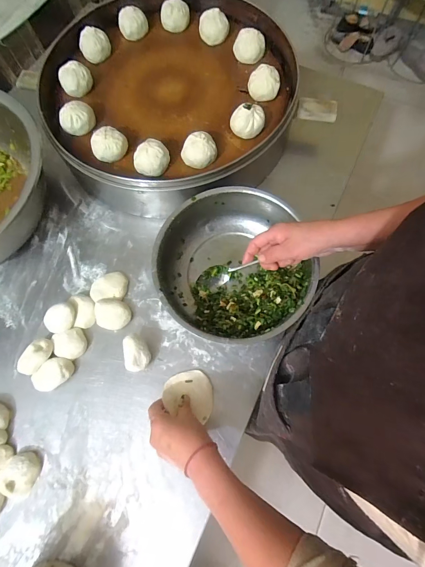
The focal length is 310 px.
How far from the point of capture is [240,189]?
0.515 m

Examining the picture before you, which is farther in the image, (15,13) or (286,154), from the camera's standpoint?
(15,13)

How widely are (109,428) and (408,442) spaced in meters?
0.439

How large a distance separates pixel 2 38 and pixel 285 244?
1.836 metres

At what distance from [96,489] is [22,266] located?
1.319 feet

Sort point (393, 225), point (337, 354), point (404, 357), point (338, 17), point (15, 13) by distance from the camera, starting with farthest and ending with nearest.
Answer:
point (338, 17) → point (15, 13) → point (393, 225) → point (337, 354) → point (404, 357)

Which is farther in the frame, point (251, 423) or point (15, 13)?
point (15, 13)

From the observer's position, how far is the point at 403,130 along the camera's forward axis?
154.9 centimetres

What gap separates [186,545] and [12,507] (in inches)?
10.46

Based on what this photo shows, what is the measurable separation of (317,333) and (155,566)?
403 millimetres

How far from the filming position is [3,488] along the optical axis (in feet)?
1.472

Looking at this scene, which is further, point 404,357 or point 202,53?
point 202,53

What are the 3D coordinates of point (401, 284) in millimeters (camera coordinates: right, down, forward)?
(135, 1, 219)

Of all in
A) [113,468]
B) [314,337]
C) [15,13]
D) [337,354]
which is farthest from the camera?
[15,13]

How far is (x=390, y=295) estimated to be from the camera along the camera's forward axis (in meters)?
0.222

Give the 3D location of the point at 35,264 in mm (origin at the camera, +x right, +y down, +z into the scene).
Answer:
(-332, -36, 571)

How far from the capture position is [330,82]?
70.4 cm

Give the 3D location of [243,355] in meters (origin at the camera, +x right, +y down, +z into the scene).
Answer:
(0.052, 0.120, 0.508)

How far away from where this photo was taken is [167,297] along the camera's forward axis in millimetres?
474

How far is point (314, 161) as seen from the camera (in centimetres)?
64.1

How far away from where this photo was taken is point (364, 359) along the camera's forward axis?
21.2 centimetres

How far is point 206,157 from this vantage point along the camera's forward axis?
521mm

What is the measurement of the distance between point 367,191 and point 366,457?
4.953 ft
